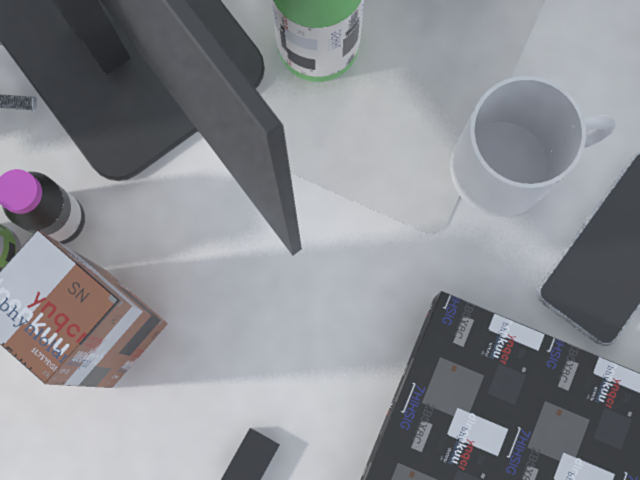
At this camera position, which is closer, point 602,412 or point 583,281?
point 602,412

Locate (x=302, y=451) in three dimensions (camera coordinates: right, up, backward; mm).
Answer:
(-14, -169, -797)

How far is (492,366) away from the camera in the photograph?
2.465 feet

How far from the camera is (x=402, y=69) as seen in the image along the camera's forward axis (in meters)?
0.845

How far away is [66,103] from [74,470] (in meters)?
0.299

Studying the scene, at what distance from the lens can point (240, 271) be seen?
0.820 meters

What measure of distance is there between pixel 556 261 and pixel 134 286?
34.5cm

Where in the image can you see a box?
(71, 317)

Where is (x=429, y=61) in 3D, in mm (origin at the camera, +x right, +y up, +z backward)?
(93, 151, -846)

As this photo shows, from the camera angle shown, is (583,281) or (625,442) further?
(583,281)

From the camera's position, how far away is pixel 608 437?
743 millimetres

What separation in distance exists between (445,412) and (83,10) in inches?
15.52

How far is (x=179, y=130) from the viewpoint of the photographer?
82.7cm

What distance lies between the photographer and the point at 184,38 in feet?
1.332

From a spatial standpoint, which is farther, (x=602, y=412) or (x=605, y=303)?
(x=605, y=303)

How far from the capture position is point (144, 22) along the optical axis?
52.0cm

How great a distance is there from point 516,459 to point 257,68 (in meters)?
0.376

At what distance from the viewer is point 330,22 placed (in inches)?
28.08
